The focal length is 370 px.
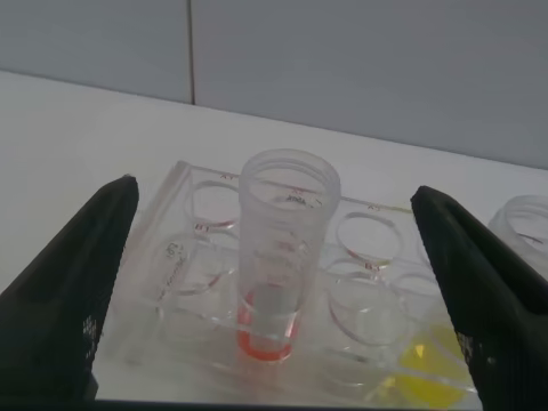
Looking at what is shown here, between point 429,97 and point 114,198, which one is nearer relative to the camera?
point 114,198

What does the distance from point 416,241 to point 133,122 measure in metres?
0.264

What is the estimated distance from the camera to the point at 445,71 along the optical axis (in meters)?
0.310

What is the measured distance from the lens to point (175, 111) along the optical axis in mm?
363

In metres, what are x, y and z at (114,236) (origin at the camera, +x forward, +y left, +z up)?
(0.099, 0.044, -0.009)

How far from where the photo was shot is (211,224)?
0.843 ft

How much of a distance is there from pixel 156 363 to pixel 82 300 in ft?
0.399

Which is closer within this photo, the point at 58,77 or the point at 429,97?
the point at 429,97

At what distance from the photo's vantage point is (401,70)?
316mm

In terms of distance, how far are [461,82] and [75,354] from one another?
0.335 metres

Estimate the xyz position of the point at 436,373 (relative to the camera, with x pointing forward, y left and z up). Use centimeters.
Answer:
(15.6, -6.6, -6.9)

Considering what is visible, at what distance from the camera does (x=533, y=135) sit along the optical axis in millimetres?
332

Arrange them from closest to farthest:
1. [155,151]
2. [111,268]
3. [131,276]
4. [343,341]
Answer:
[111,268] → [343,341] → [131,276] → [155,151]

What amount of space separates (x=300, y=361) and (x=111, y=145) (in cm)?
23.8

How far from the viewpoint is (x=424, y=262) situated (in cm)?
25.3

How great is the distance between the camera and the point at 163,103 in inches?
14.62

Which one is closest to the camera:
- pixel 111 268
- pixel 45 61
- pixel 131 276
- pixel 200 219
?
pixel 111 268

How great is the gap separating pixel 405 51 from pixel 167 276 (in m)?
0.253

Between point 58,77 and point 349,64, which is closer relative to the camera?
point 349,64

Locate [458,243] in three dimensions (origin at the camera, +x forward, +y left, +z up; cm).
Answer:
(9.9, -4.7, -1.0)

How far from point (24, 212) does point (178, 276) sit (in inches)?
4.93

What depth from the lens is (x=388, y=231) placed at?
272 mm

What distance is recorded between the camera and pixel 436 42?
0.298 meters
